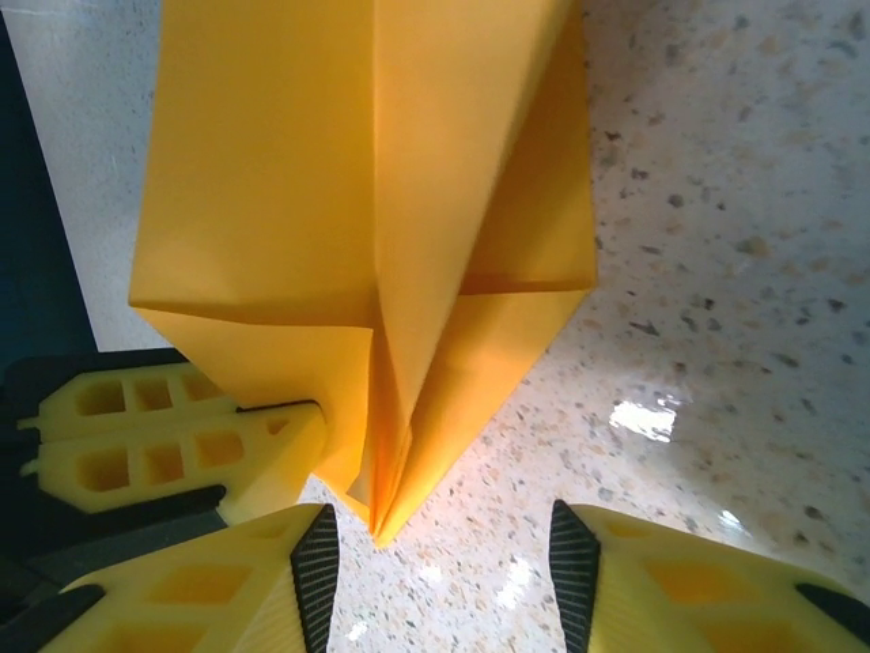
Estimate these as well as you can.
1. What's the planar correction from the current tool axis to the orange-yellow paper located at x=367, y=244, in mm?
Move the gripper 18 mm left and 36 mm up.
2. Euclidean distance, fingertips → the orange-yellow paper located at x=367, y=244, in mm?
Looks like 65 mm.
